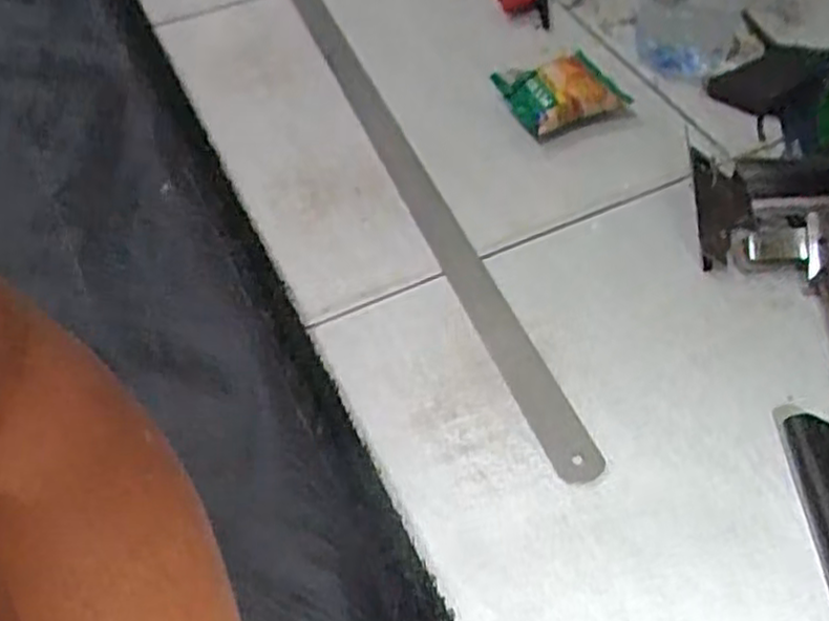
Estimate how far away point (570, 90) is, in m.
0.633
